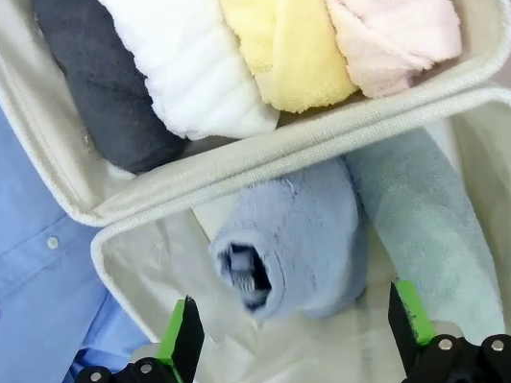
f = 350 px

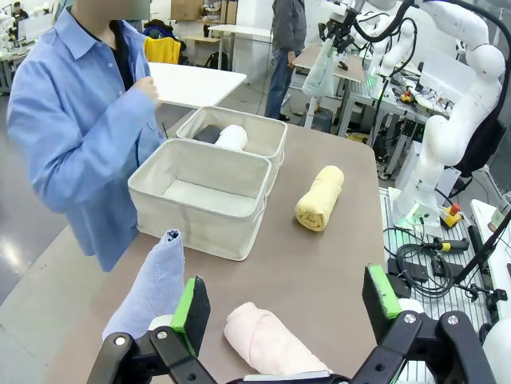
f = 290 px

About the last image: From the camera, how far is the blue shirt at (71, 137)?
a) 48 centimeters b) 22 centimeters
a
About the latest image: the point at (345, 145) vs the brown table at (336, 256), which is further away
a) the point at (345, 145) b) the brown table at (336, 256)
a
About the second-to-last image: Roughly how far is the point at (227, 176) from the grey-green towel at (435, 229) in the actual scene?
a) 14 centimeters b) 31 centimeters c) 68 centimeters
a
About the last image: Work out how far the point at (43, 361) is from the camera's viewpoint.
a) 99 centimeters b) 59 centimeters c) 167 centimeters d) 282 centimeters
a
